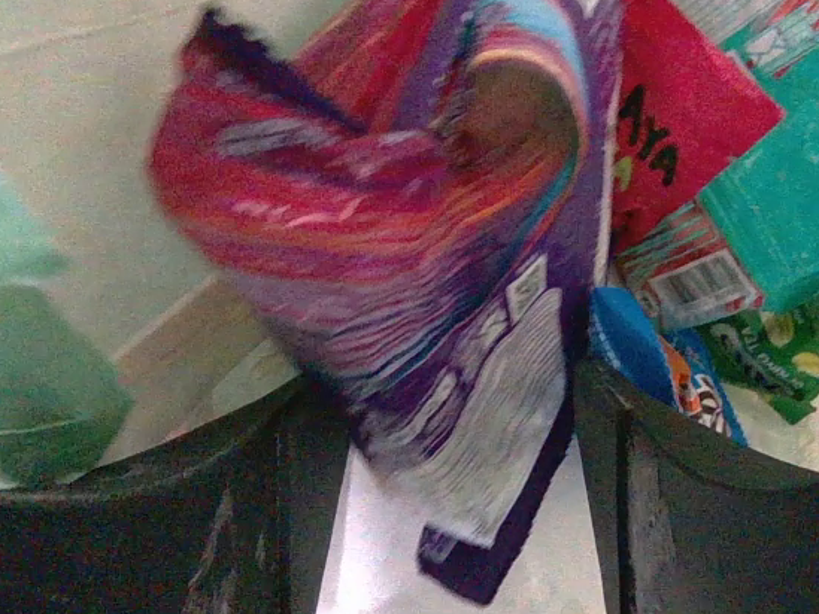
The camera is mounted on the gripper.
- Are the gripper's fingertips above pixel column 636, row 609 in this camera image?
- yes
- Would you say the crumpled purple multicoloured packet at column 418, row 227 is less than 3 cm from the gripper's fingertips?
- no
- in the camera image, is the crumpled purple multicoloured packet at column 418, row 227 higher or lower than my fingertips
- higher
